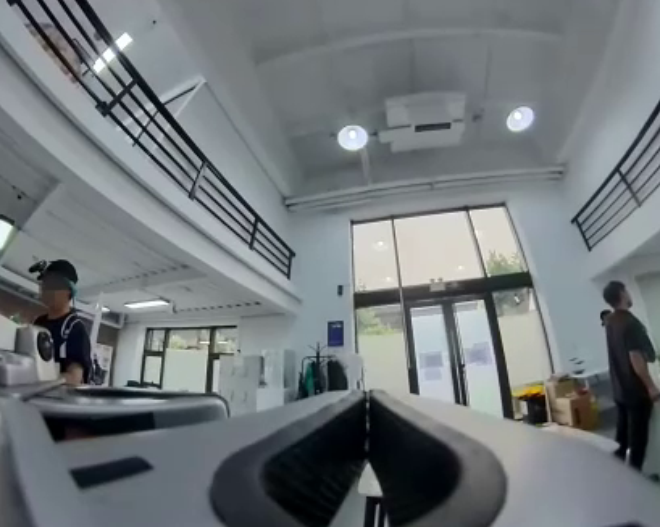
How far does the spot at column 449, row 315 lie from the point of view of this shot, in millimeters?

4274 mm

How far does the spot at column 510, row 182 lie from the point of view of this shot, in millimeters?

4505 mm

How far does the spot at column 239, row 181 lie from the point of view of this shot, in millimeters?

4094 mm

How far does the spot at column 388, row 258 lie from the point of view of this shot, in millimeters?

5066 mm

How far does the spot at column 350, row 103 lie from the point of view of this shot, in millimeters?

4467 mm

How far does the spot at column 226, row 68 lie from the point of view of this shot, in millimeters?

3562 mm

